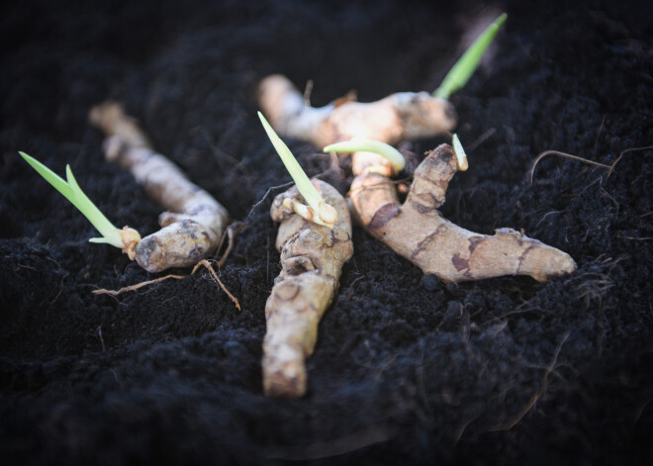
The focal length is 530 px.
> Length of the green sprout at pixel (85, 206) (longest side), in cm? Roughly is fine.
4
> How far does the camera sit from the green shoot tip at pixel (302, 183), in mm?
138
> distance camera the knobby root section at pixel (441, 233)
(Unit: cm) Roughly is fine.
15
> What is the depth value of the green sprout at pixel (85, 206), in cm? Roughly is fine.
14
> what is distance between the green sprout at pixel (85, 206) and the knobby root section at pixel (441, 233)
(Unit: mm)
98
